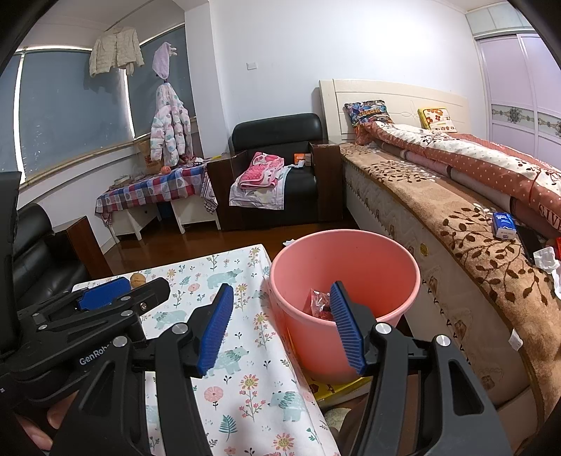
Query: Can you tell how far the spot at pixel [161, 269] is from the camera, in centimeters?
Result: Depth: 40.7 cm.
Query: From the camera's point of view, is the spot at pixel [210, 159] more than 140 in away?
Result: no
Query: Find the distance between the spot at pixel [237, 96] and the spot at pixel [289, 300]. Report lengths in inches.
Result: Looks like 80.5 in.
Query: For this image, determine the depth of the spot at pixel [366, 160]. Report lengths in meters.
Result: Estimated at 1.056 m.
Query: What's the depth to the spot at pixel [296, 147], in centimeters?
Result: Roughly 171.0 cm from the viewpoint.
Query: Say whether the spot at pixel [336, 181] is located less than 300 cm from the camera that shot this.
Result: yes
